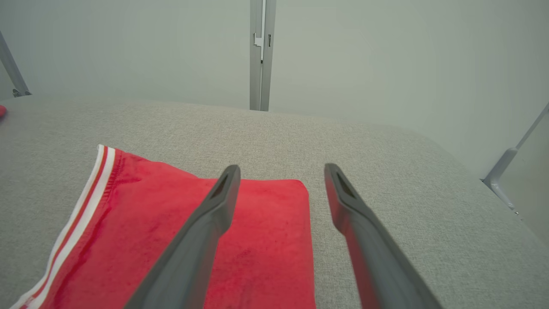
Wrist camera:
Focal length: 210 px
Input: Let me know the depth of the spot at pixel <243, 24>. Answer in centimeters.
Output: about 64.1 cm
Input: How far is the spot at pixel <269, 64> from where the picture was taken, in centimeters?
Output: about 70.1 cm
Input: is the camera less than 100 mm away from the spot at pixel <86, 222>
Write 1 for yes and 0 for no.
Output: 0
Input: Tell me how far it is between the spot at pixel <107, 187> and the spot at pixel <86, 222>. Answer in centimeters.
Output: about 3.7 cm
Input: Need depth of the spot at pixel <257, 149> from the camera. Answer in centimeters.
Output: about 34.0 cm
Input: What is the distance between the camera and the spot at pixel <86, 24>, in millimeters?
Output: about 659 mm
